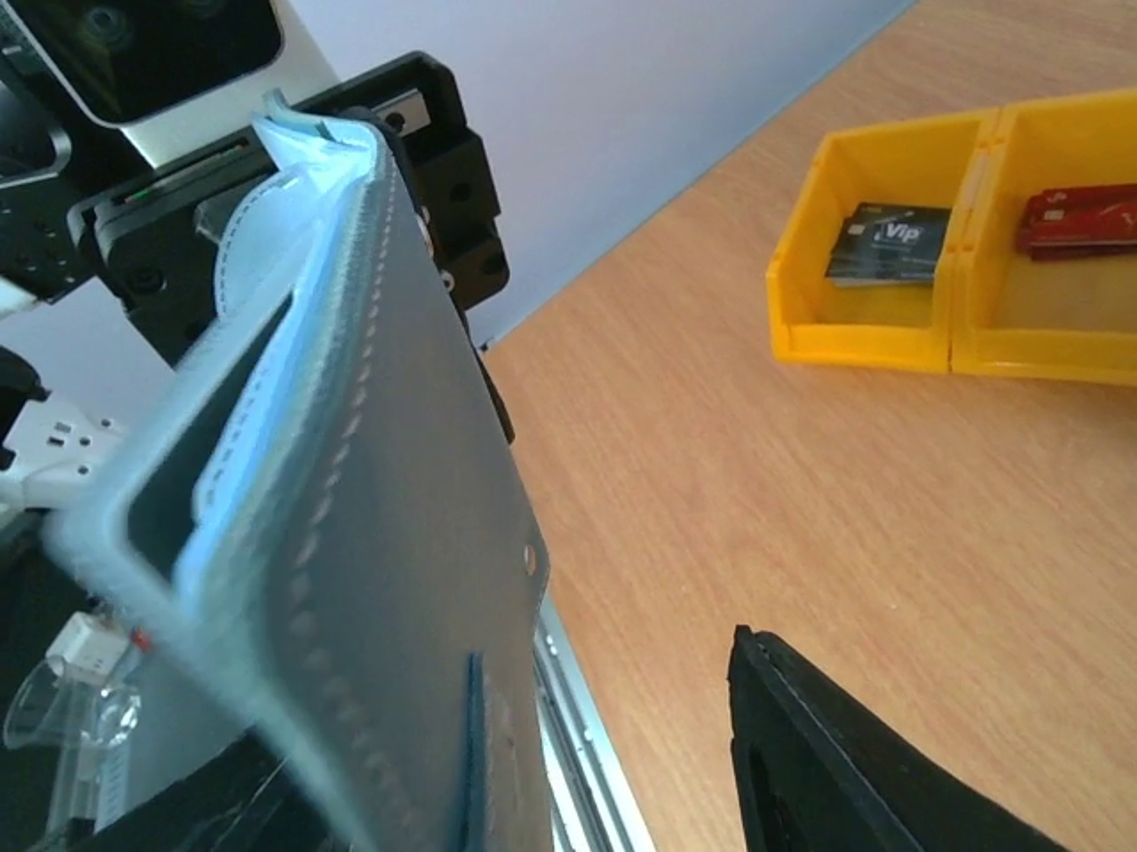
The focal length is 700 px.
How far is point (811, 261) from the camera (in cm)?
51.9
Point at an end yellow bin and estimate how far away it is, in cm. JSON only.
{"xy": [926, 160], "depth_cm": 49.9}
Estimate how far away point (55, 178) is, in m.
0.225
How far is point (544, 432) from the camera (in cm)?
64.8
